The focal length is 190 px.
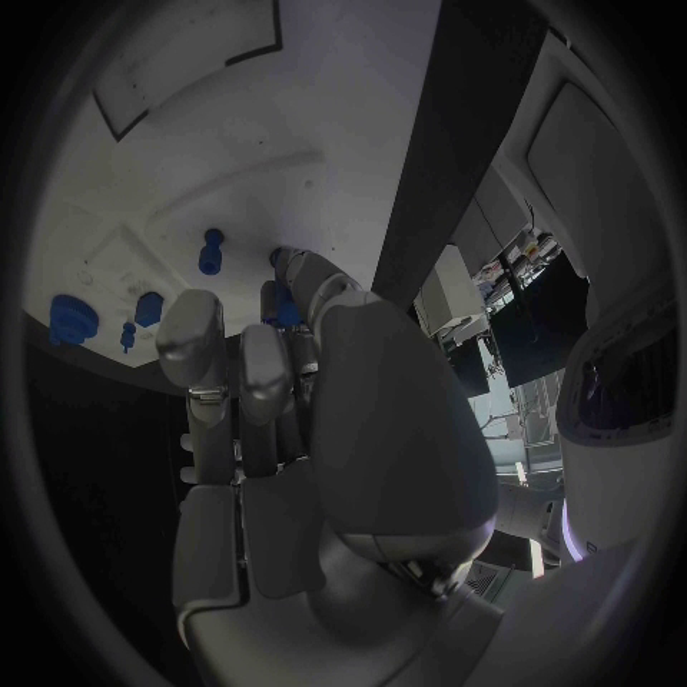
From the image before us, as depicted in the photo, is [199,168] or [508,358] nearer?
[199,168]

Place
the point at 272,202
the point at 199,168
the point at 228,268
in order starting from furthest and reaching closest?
the point at 228,268 → the point at 272,202 → the point at 199,168

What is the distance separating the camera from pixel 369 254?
165mm

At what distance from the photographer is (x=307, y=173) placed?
0.087m

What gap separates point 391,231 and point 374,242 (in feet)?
0.056

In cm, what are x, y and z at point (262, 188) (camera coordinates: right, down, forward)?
(-4.0, -6.5, 8.5)

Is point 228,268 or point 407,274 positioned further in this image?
point 407,274

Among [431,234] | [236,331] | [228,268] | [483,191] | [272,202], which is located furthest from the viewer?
[483,191]

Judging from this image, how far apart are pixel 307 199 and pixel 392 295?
0.179 meters

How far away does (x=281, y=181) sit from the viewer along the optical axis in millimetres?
86

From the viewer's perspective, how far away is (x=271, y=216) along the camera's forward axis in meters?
0.102

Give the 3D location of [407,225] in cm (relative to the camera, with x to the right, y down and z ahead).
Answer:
(5.8, -7.9, 14.6)

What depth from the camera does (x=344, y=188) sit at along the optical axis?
0.339 feet

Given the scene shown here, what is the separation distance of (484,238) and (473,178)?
2.932 feet

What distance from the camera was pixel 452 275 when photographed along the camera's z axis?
51.59 inches

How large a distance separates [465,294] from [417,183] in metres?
1.523

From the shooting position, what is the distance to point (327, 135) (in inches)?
2.92

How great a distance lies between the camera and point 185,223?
8.2 cm

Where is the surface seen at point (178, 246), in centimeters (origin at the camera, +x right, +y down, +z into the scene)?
(-10.2, -4.9, 9.2)

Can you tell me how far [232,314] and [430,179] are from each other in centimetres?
19.8

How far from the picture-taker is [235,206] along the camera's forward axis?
0.287 ft

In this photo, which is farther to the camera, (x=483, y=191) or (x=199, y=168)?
(x=483, y=191)

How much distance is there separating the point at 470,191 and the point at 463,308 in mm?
1400
